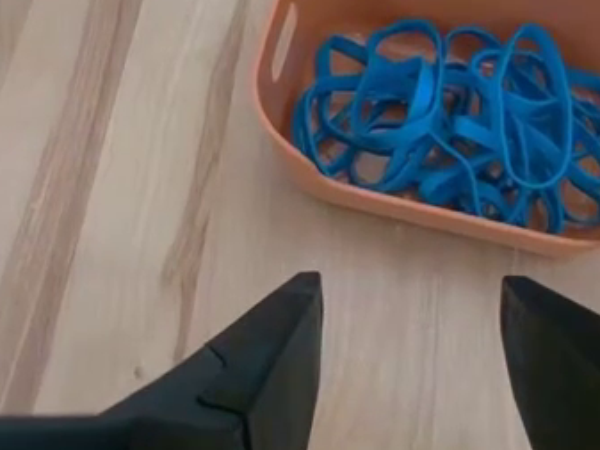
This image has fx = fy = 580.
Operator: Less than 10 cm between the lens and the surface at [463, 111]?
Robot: No
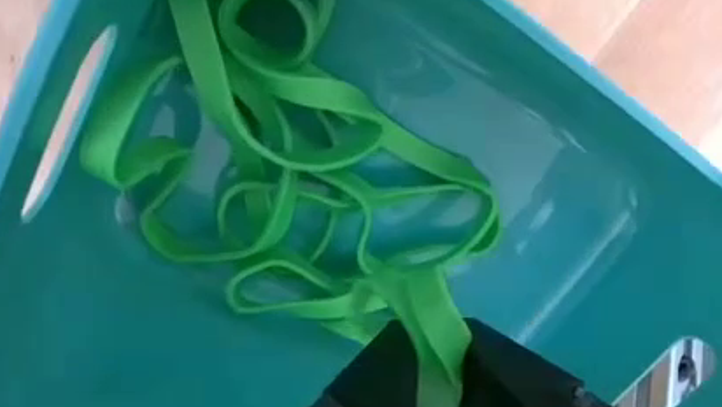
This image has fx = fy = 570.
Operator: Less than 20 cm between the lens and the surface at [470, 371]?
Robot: Yes
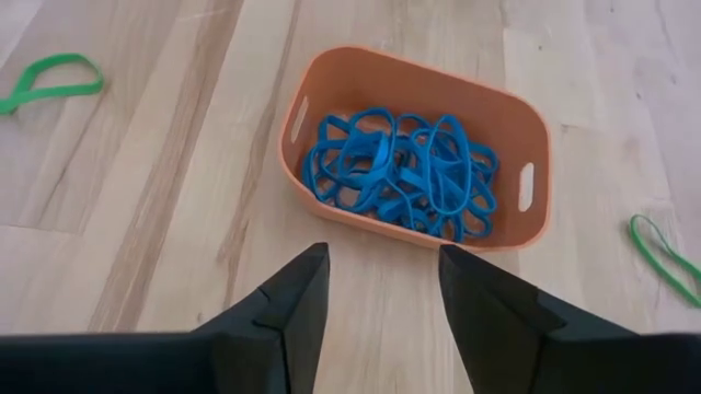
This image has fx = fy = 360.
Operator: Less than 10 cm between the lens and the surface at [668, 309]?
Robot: No
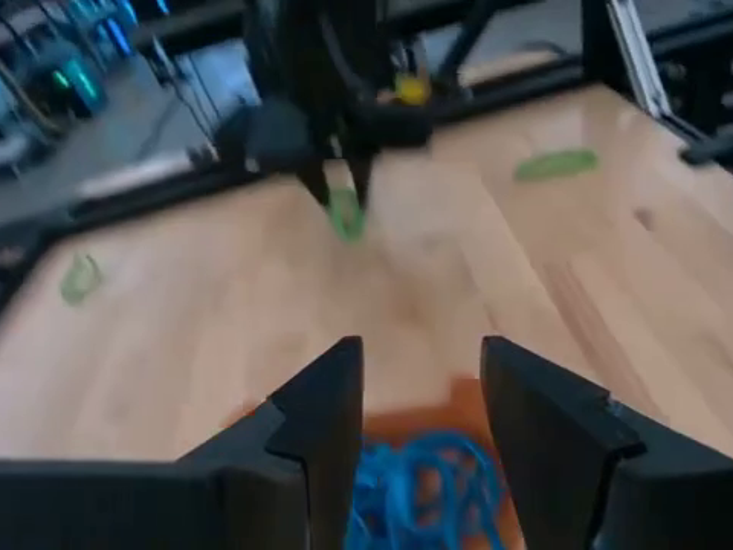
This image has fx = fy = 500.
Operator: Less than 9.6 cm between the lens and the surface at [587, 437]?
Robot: Yes
